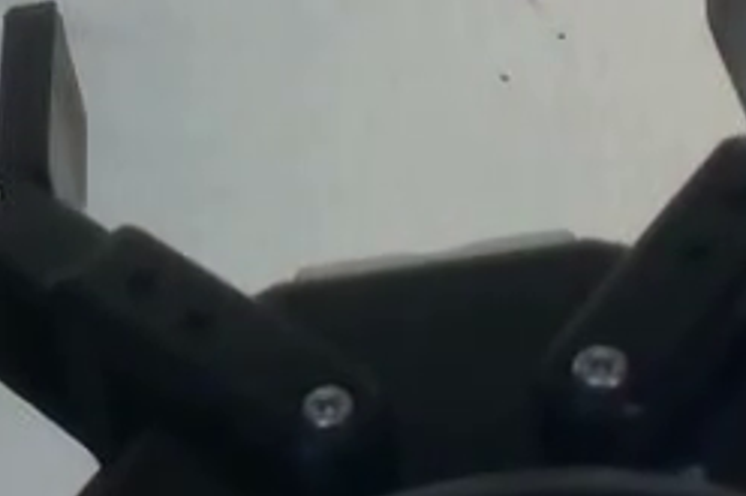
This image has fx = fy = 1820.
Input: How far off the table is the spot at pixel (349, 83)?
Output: roughly 0.0 centimeters
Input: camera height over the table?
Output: roughly 42.9 centimeters
